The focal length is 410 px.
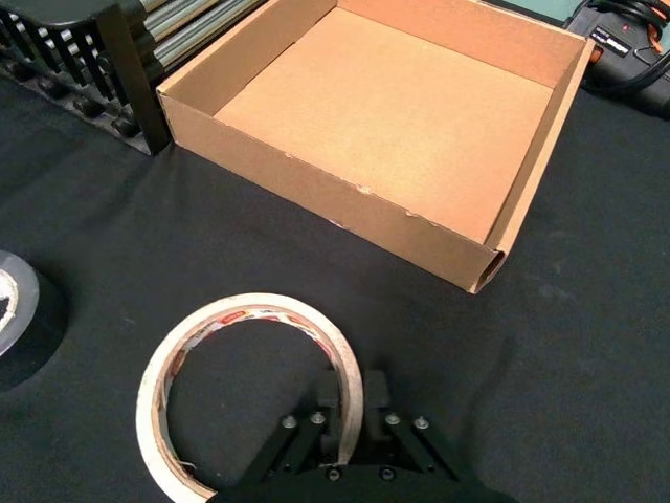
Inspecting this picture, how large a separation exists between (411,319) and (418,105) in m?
0.160

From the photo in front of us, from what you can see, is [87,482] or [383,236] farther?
[383,236]

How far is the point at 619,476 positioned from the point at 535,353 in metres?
0.057

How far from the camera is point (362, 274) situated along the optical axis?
0.700 ft

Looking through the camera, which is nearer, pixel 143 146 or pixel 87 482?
pixel 87 482

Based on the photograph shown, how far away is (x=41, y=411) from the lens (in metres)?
0.171

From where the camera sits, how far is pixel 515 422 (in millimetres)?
179

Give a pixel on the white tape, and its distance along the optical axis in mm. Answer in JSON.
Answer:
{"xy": [247, 391], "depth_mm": 180}

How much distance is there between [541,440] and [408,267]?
98 mm

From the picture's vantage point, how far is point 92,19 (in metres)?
0.174

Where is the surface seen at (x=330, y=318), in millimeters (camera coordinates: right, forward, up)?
(-4, 200, -29)

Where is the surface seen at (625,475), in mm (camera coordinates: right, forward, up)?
(120, 170, -90)

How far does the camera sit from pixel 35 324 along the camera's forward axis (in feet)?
0.556

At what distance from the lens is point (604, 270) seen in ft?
0.730

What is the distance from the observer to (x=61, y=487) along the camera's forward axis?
0.157 metres

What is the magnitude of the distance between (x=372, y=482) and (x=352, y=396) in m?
0.063

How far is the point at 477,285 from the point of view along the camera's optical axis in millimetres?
205
